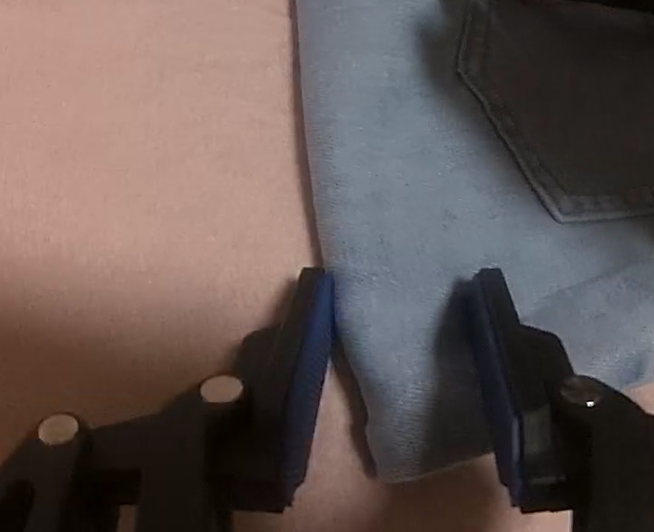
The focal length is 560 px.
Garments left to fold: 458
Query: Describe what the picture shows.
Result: A black gripper with blue-lined jaws is positioned around the corner of a blue-grey garment with a pocket, lying on a pinkish-tan surface.
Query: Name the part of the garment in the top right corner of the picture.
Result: a pocket
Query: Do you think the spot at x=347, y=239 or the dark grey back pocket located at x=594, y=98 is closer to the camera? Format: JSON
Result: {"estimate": "spot at x=347, y=239"}
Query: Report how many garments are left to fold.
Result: 458 garments
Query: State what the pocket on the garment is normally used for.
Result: holding small items
